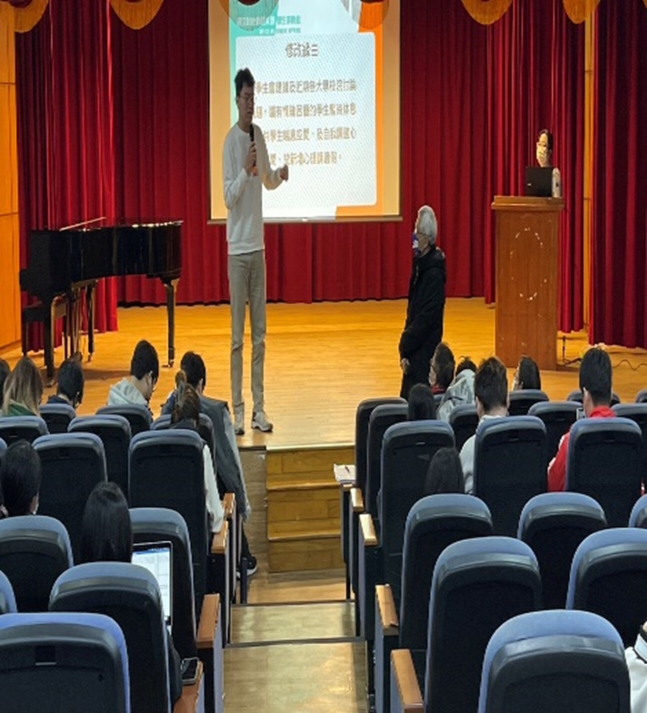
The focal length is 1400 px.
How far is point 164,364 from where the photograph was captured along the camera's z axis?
33.7 feet

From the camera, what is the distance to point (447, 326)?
1209 cm

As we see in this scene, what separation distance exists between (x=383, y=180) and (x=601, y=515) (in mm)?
9236

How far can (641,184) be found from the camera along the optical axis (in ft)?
35.2

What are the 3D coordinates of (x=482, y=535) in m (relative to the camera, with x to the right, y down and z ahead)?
(0.40, 0.45, 3.50)

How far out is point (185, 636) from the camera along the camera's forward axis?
373 centimetres

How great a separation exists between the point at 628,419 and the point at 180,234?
6.26 meters

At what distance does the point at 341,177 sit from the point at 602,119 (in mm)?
2559

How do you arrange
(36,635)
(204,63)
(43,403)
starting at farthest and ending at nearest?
(204,63)
(43,403)
(36,635)

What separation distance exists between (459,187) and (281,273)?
6.53 feet

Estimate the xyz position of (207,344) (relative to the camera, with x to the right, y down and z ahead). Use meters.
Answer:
(-0.93, -0.10, 11.23)

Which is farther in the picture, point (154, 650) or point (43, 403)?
point (43, 403)

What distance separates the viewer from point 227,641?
219 inches

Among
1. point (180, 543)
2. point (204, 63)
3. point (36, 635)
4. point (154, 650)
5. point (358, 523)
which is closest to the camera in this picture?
point (36, 635)

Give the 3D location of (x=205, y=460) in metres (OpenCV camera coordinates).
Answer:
(-0.44, 0.38, 5.17)

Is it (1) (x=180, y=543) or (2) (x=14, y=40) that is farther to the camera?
(2) (x=14, y=40)

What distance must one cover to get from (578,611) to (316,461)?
5422 millimetres

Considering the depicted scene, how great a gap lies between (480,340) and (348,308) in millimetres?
2538

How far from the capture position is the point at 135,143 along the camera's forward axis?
13.5 meters

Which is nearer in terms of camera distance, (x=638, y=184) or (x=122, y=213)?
(x=638, y=184)

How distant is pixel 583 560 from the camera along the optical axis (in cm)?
294

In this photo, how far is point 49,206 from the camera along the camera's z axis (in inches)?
461

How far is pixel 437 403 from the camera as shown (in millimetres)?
6344
